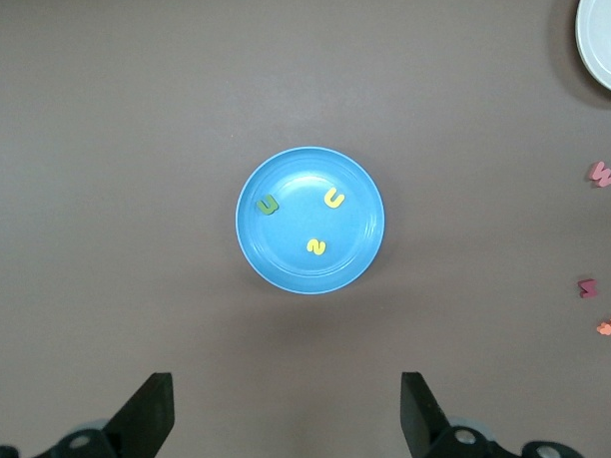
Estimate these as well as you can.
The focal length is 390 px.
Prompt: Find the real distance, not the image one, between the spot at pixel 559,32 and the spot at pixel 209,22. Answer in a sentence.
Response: The straight-line distance between the spot at pixel 559,32 and the spot at pixel 209,22 is 45.7 cm.

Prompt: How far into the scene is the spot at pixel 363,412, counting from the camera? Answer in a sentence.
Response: As far as I can tell, the spot at pixel 363,412 is 57.5 cm from the camera.

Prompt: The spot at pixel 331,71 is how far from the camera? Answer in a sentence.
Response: The spot at pixel 331,71 is at a depth of 51.1 cm.

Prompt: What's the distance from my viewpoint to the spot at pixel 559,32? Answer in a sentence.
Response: The depth at the spot at pixel 559,32 is 49.8 cm.

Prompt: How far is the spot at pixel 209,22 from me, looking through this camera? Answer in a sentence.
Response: The z-distance from the camera to the spot at pixel 209,22 is 50.6 cm.

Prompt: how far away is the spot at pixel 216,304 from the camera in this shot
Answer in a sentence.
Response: The image puts the spot at pixel 216,304 at a depth of 55.7 cm.

